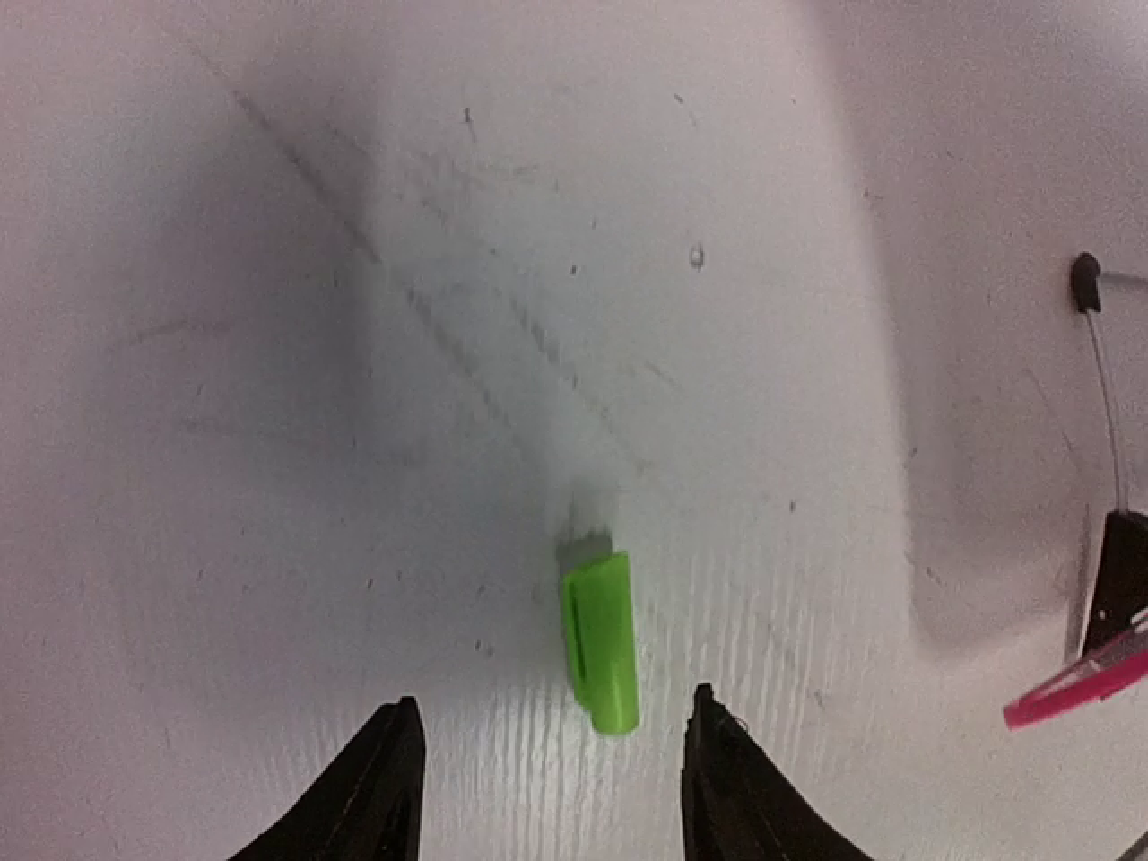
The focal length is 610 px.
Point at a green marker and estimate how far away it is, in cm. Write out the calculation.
Position in the image: (596, 587)
Endpoints: (566, 638), (632, 633)
Span in pixels = √((632 − 566)² + (638 − 633)²) = 66 px
True span ≈ 1.5 cm
Distance from the camera = focal length × true span ÷ span in pixels = 610 × 1.5 ÷ 66 = 13.9 cm
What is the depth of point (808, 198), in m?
0.15
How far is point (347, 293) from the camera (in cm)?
12.7
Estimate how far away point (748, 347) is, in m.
0.14
